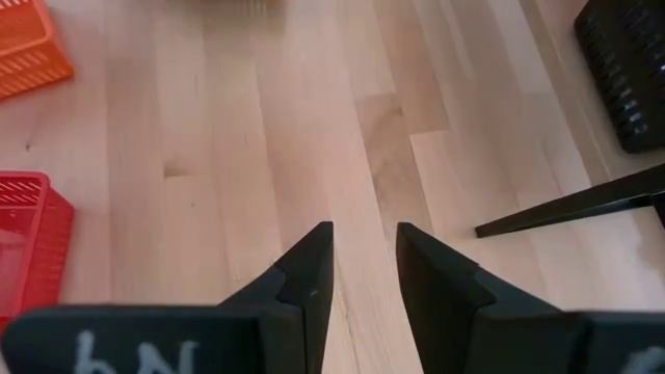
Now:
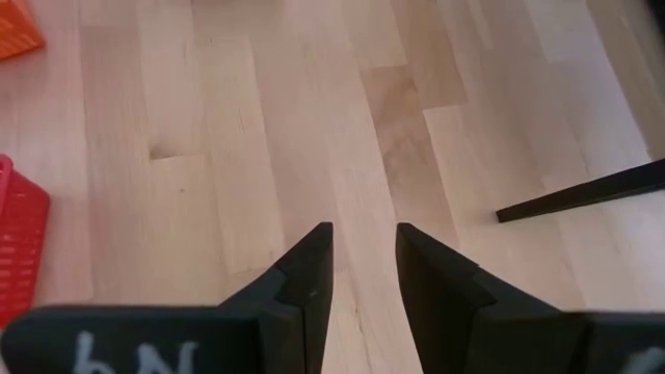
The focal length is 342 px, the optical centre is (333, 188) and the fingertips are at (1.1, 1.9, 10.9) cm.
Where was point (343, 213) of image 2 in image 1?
[336, 226]
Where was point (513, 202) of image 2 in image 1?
[490, 219]
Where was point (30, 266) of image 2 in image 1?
[57, 271]
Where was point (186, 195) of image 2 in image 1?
[196, 208]
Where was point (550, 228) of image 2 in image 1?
[523, 243]
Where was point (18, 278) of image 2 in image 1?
[47, 282]
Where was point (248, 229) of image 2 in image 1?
[250, 239]
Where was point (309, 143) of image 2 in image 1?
[306, 163]
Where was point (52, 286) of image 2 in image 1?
[74, 289]
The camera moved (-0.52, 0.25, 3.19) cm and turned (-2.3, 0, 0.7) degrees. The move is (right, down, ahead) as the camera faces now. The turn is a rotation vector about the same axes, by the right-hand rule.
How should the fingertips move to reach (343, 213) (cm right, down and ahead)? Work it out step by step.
Match in image 1: (336, 226)
Lens distortion: small
With the camera's turn undone = (336, 226) rotated by (2.3, 0, -0.7) degrees = (336, 212)
Parallax in x = 336 - 343 = -7 px, too small to triangulate
Estimated depth ≈ 27.5 cm
Right of the camera = (x - centre x) × depth / focal length = (343 - 333) × 27.5 / 342 = 0.8 cm
Down from the camera = (y - centre y) × depth / focal length = (213 - 188) × 27.5 / 342 = 2.0 cm
Offset = (right, down, depth) - fingertips = (0.8, 2.0, 27.5) - (1.1, 1.9, 10.9) = (-0.3, 0.1, 16.6) cm
Would the fingertips close on that exact spot? no
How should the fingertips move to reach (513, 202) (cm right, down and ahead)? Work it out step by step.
Match in image 1: (490, 219)
Lens distortion: small
With the camera's turn undone = (490, 219) rotated by (2.3, 0, -0.7) degrees = (490, 203)
Parallax in x = 490 - 513 = -23 px
Pixels from centre = 490 - 333 = 157 px
Depth = (focal length × move right - pixels from centre × move ahead) / parallax = (342 × (-0.52) - 157 × 3.19) / (-23) = (-177.84 - 500.83) / (-23) = -678.67 / (-23) = 29.5 cm
Right of the camera ≈ 15.7 cm
Down from the camera ≈ 1.2 cm
Offset = (right, down, depth) - fingertips = (15.7, 1.2, 29.5) - (1.1, 1.9, 10.9) = (14.6, -0.7, 18.6) cm
Would the fingertips close on that exact spot? no
